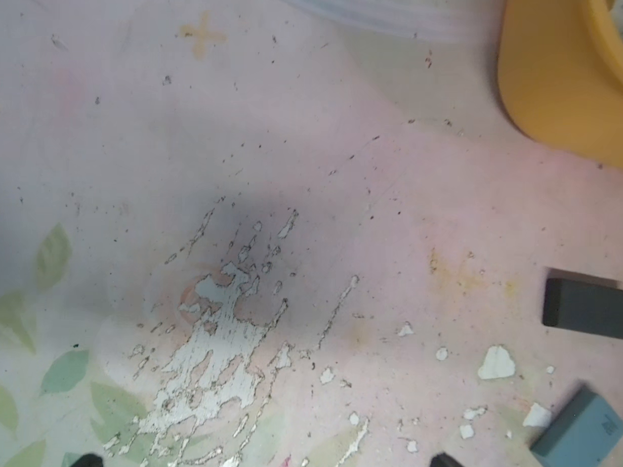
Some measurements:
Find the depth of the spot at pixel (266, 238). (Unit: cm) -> 17.7 cm
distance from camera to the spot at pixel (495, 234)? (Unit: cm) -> 20.2 cm
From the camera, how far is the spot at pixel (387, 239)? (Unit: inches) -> 7.5 in
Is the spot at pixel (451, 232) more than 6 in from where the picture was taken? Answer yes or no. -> yes
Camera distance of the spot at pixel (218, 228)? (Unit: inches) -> 6.8 in
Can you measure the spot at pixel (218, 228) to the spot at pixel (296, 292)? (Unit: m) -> 0.051 m
